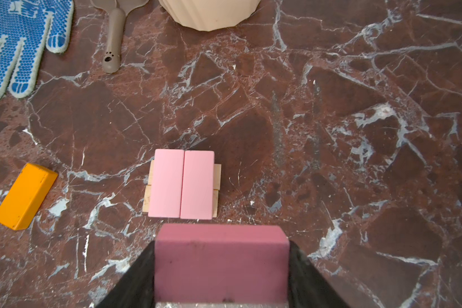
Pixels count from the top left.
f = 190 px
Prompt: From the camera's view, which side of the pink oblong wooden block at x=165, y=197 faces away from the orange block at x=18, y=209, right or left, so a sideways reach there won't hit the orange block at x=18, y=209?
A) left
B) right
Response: B)

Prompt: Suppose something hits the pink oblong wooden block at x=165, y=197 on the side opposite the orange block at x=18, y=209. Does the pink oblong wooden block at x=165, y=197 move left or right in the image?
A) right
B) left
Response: B)

